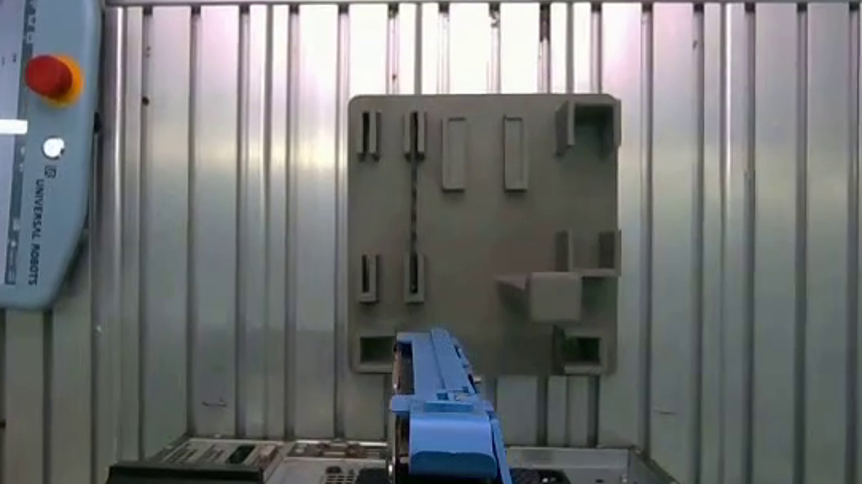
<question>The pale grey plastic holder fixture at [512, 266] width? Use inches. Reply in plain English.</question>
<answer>The breadth of the pale grey plastic holder fixture at [512, 266] is about 7.9in.</answer>
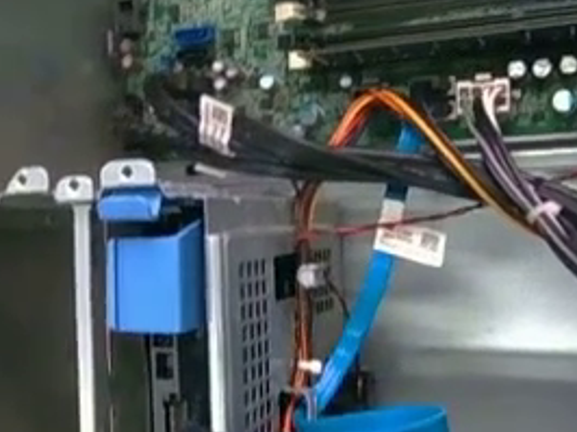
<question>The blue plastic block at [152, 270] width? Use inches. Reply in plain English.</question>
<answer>The breadth of the blue plastic block at [152, 270] is about 1.1in.</answer>
